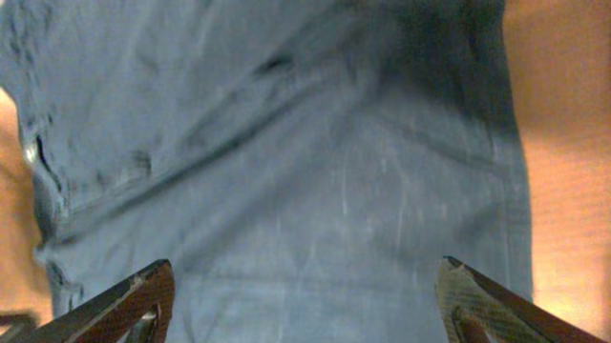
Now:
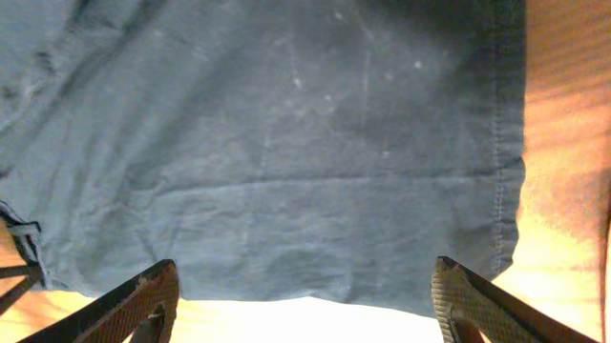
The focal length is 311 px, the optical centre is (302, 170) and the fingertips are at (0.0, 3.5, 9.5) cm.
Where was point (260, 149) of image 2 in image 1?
[305, 255]
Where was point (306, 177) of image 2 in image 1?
[343, 284]
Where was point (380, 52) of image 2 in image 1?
[414, 195]
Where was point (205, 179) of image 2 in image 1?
[253, 273]
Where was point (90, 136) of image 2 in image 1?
[161, 223]
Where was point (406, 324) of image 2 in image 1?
out of view
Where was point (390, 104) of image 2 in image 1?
[420, 236]
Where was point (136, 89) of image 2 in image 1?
[211, 192]
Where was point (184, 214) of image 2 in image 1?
[228, 301]
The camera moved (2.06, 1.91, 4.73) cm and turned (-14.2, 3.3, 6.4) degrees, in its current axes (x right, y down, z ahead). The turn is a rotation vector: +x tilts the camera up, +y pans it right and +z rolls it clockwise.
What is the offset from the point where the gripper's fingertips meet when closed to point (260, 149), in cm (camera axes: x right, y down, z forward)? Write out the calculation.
In image 1: (305, 255)
Lens distortion: small
Without the rotation = (305, 255) rotated by (14.2, -3.3, -6.4) degrees = (292, 176)
Shift in x = 292 - 260 = 32 px
Pixels from centre = 292 - 302 = -10 px
Depth = (focal length * move right - pixels from centre * move ahead) / shift = (311 * 2.06 - (-10) * 4.73) / 32 = (640.66 - (-47.3)) / 32 = 687.96 / 32 = 21.5 cm
Right of the camera = (x - centre x) * depth / focal length = (260 - 302) * 21.5 / 311 = -2.9 cm
Down from the camera = (y - centre y) * depth / focal length = (149 - 170) * 21.5 / 311 = -1.5 cm
Offset = (right, down, depth) - fingertips = (-2.9, -1.5, 21.5) - (0.0, 3.5, 9.5) = (-2.9, -5.0, 12.0) cm
Between the fingers? no
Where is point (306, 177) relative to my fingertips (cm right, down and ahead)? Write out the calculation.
In image 1: (343, 284)
Lens distortion: small
Without the rotation = (343, 284) rotated by (14.2, -3.3, -6.4) degrees = (331, 198)
Shift in x = 331 - 306 = 25 px
Pixels from centre = 331 - 302 = 29 px
Depth = (focal length * move right - pixels from centre * move ahead) / shift = (311 * 2.06 - 29 * 4.73) / 25 = (640.66 - 137.17) / 25 = 503.49 / 25 = 20.1 cm
Right of the camera = (x - centre x) * depth / focal length = (306 - 302) * 20.1 / 311 = 0.3 cm
Down from the camera = (y - centre y) * depth / focal length = (177 - 170) * 20.1 / 311 = 0.5 cm
Offset = (right, down, depth) - fingertips = (0.3, 0.5, 20.1) - (0.0, 3.5, 9.5) = (0.3, -3.0, 10.6) cm
Between the fingers? no
